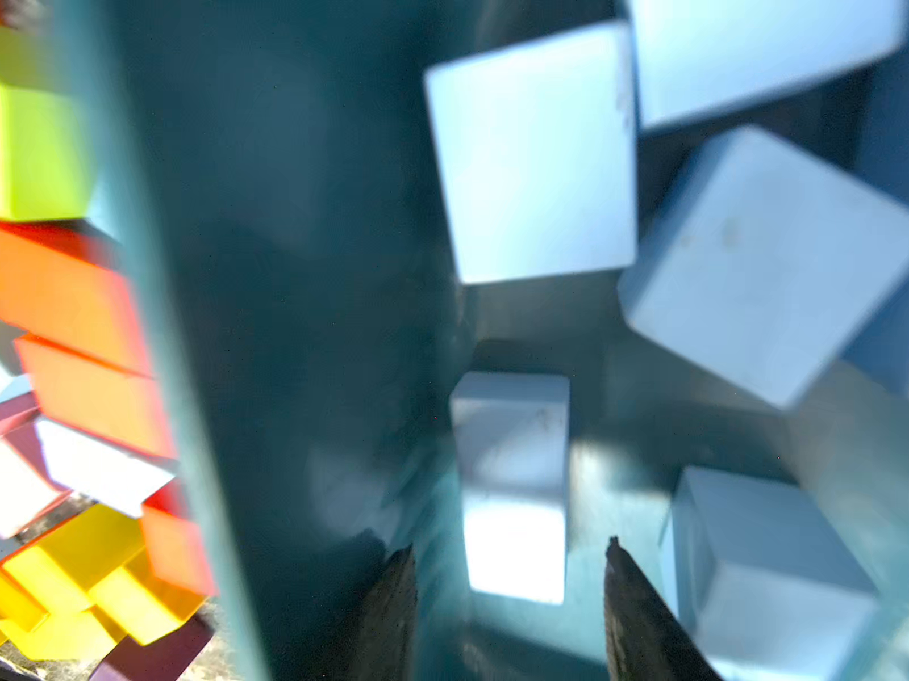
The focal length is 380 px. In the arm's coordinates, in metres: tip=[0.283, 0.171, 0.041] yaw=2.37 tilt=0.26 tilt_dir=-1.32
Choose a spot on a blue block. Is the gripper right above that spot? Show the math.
Blue block: pixel (515, 483)
Going straight down, the gripper lands at: (512, 542)
Offset right in the picture ≈ 0.001 m
Offset up in the picture ≈ 0.018 m
Picture right, in the arm's axes = (cos(yaw), sin(yaw)) = (cos(2.37), sin(2.37)) = (-0.717, 0.697)
Picture up, in the arm's axes = (-sin(yaw), cos(yaw)) = (-0.697, -0.717)
Move = offset right × picture right + offset up × picture up = 0.001 × (-0.717, 0.697) + 0.018 × (-0.697, -0.717) = (-0.013, -0.012) m
Goal = tip + move = (0.283, 0.171) + (-0.013, -0.012) = (0.270, 0.159) m
Distance to move = √((-0.013)² + (-0.012)²) = 0.018 m
Lined up (within 0.02 m)? 0.018 < 0.02, so yes
